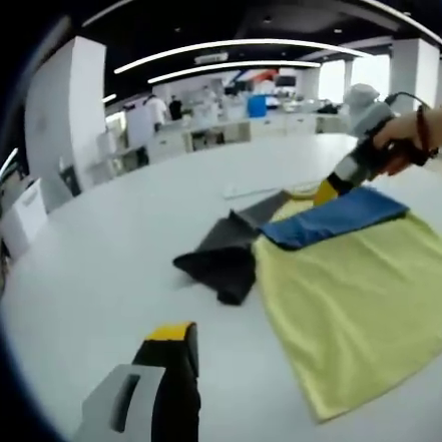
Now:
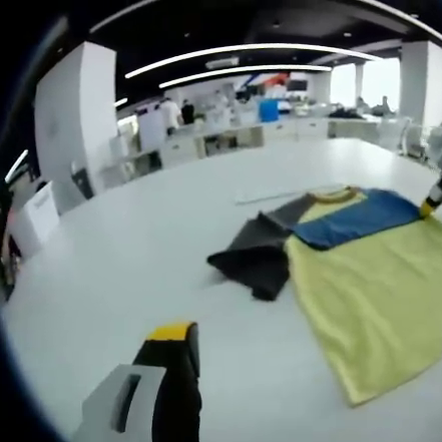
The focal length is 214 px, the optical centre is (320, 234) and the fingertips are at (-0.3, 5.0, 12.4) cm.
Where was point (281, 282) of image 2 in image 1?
[247, 285]
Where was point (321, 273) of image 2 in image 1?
[290, 275]
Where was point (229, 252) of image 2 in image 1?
[196, 253]
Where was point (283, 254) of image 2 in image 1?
[250, 255]
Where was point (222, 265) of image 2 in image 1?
[188, 267]
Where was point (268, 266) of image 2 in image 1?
[235, 268]
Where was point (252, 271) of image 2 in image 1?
[218, 273]
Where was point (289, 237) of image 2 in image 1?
[258, 237]
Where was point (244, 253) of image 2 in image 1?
[211, 254]
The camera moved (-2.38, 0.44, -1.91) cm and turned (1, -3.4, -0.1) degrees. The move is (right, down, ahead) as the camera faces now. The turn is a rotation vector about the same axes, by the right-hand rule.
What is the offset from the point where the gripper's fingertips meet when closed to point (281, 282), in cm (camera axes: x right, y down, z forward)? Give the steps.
Match in image 1: (247, 285)
Lens distortion: too large to triangulate
Estimated depth ≈ 28.4 cm
Right of the camera ≈ -5.4 cm
Down from the camera ≈ 6.6 cm
Offset = (right, down, depth) - fingertips = (-5.4, 6.6, 28.4) - (-0.3, 5.0, 12.4) = (-5.1, 1.6, 16.0) cm
Would the fingertips close on that exact spot? no
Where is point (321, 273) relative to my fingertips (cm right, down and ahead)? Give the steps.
Match in image 1: (290, 275)
Lens distortion: small
Corrected for the turn = (290, 275) rotated by (-1, 3.4, 0.1) degrees = (303, 279)
Parallax in x = 303 - 321 = -18 px
Pixels from centre = 303 - 320 = -17 px
Depth = (focal length × move right - pixels from centre × move ahead) / parallax = (214 × (-2.38) - (-17) × (-1.91)) / (-18) = (-509.32 - 32.47) / (-18) = -541.79 / (-18) = 30.1 cm
Right of the camera = (x - centre x) × depth / focal length = (321 - 320) × 30.1 / 214 = 0.1 cm
Down from the camera = (y - centre y) × depth / focal length = (273 - 234) × 30.1 / 214 = 5.5 cm
Offset = (right, down, depth) - fingertips = (0.1, 5.5, 30.1) - (-0.3, 5.0, 12.4) = (0.4, 0.5, 17.7) cm
Would the fingertips close on that exact spot? no
